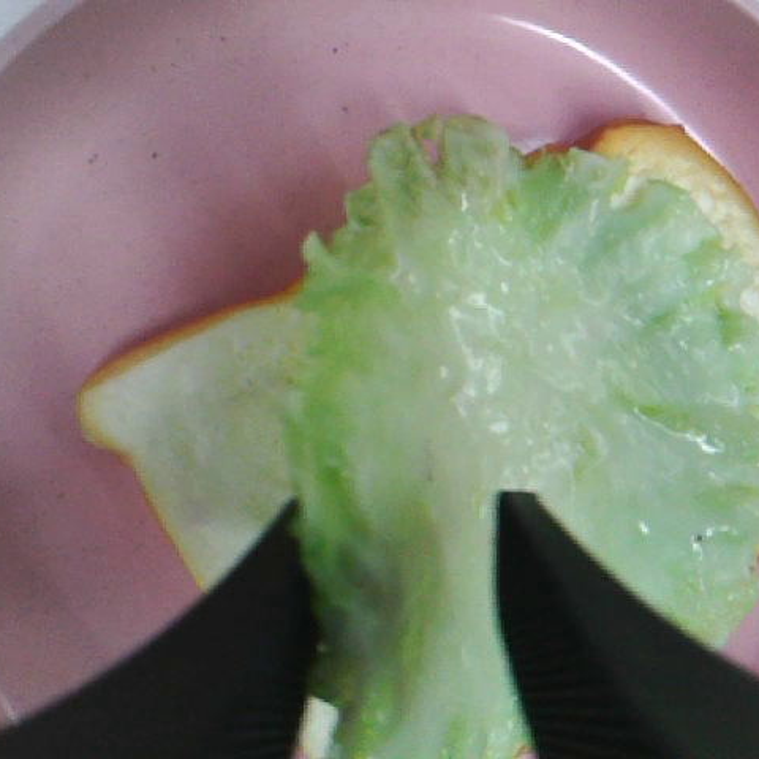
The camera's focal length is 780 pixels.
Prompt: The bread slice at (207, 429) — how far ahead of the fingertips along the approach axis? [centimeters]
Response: 1.7 centimeters.

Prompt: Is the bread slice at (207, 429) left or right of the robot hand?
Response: Left.

